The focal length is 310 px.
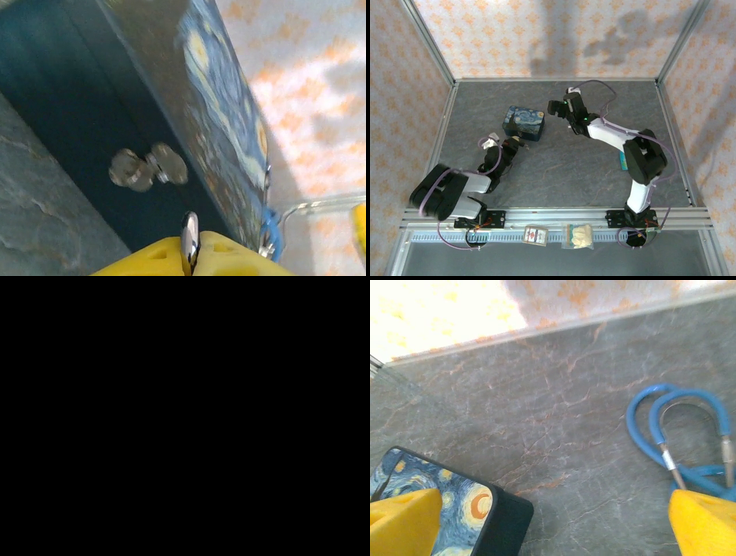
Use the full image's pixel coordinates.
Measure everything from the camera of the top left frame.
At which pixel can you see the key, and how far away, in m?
[189,232], 0.081 m

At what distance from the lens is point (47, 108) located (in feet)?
0.453

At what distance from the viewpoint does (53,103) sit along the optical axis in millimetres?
135

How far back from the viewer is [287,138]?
2.345ft

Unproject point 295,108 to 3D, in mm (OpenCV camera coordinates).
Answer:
(237, -61, 646)

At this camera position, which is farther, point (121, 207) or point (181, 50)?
point (121, 207)

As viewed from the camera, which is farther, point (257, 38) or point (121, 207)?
point (257, 38)

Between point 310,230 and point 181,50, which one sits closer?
point 181,50

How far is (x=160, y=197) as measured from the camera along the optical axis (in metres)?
0.152

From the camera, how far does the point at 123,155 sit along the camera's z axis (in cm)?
14.1

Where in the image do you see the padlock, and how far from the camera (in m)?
(148, 169), 0.140 m

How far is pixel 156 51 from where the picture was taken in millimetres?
125

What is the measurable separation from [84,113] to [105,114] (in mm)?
11

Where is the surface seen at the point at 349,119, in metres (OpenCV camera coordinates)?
(0.356, -0.040, 0.647)

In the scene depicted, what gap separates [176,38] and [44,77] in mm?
60

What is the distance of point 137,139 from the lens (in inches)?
5.21

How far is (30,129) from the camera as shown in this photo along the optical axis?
152 mm

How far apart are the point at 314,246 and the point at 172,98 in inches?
33.82
